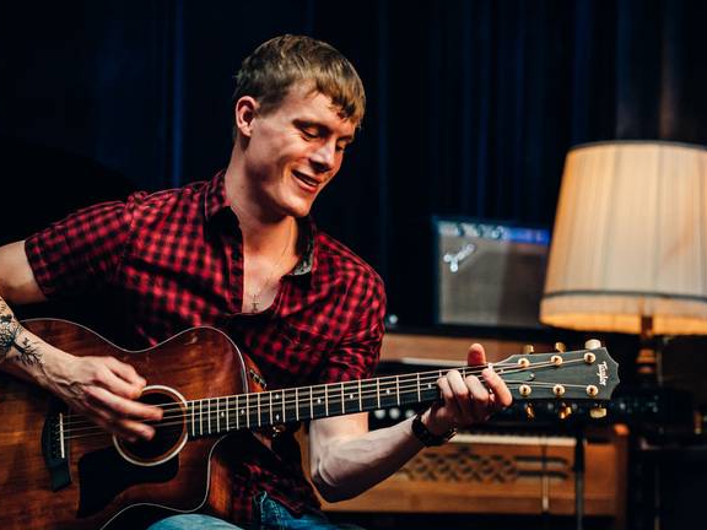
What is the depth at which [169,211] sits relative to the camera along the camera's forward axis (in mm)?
2355

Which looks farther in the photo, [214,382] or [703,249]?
[703,249]

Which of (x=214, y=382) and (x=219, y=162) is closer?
(x=214, y=382)

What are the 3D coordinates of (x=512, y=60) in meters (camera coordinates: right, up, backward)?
(0.61, 0.79, -4.62)

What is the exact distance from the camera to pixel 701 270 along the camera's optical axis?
3.57 metres

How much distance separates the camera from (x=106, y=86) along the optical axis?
409 cm

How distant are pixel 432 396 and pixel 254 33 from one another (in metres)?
2.55

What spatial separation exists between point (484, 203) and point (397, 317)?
0.79 meters

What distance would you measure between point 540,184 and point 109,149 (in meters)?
1.63

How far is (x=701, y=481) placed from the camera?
3575 millimetres

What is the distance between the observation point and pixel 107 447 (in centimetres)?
215

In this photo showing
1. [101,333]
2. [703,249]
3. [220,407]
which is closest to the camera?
[220,407]

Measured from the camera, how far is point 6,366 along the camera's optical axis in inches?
87.9

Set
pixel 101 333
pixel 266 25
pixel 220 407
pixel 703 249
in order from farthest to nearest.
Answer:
pixel 266 25 → pixel 703 249 → pixel 101 333 → pixel 220 407

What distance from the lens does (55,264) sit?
2.29 metres

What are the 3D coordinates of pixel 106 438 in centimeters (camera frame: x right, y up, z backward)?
(-44, -31, -216)

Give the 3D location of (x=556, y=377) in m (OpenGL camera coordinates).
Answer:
(0.33, -0.18, -1.97)

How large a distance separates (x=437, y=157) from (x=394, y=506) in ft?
5.00

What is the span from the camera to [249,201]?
2362 mm

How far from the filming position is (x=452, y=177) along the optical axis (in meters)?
4.53

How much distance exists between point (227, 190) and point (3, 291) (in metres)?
0.48

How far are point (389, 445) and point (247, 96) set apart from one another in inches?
29.0
